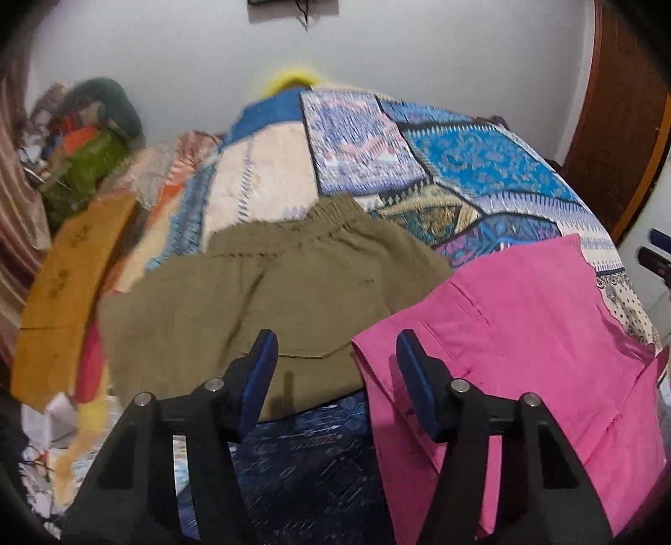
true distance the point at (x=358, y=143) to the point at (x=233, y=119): 109.5cm
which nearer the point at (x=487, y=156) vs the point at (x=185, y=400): the point at (x=185, y=400)
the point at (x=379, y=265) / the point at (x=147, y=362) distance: 22.1cm
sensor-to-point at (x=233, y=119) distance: 110.6cm
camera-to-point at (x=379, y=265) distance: 22.0cm
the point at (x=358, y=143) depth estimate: 38.5cm
